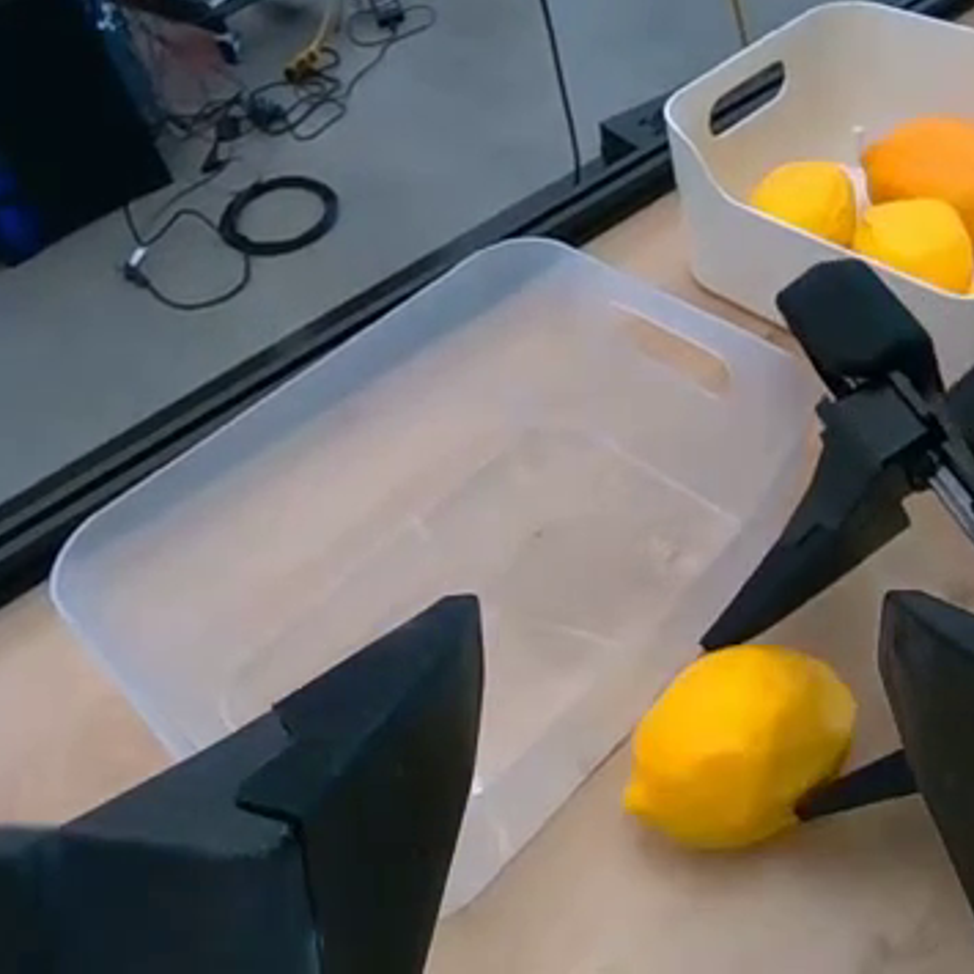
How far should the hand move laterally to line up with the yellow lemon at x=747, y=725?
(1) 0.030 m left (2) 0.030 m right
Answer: (2) 0.030 m right
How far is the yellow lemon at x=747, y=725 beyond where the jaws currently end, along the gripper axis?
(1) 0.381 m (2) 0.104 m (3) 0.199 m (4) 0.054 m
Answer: (2) 0.104 m
